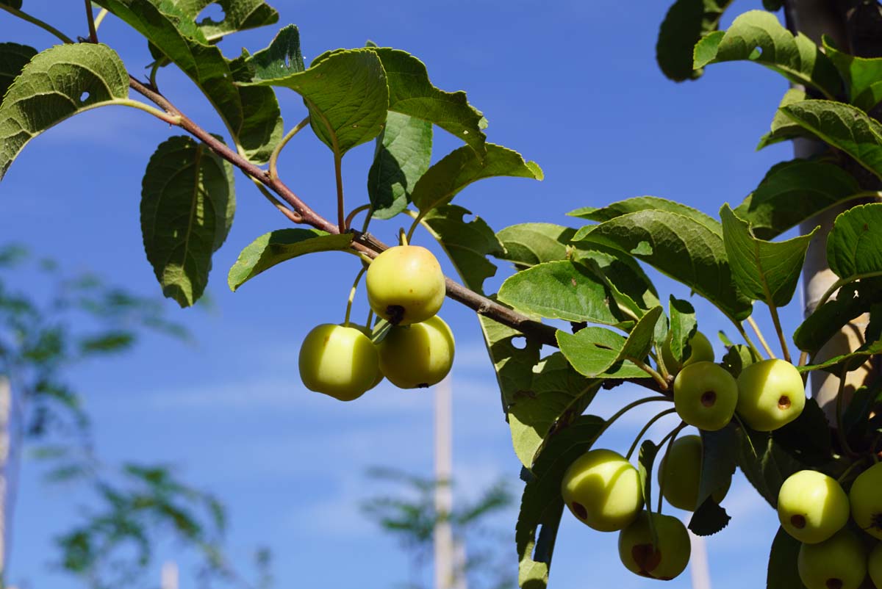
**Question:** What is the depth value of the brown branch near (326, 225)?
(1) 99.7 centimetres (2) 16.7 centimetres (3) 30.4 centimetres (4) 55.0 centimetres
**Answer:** 4

